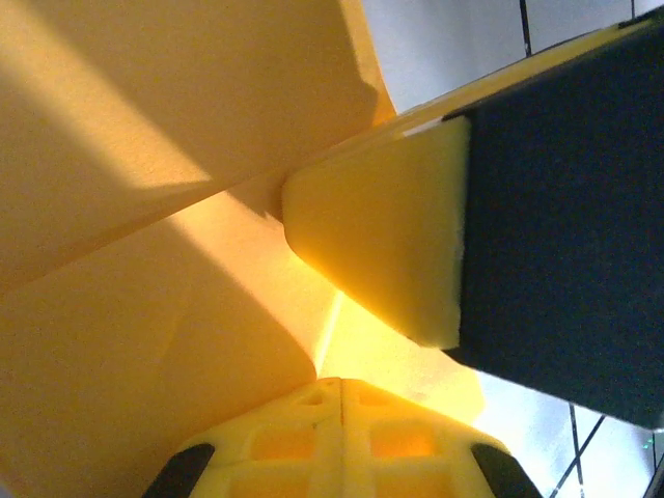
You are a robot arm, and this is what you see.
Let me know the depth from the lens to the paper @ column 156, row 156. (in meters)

0.068

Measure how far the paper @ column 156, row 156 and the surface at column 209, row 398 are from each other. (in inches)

1.8

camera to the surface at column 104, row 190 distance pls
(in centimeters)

6.4

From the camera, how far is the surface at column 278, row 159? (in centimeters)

8.2

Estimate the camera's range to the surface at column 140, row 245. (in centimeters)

6.8

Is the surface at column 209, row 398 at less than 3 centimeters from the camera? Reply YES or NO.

NO

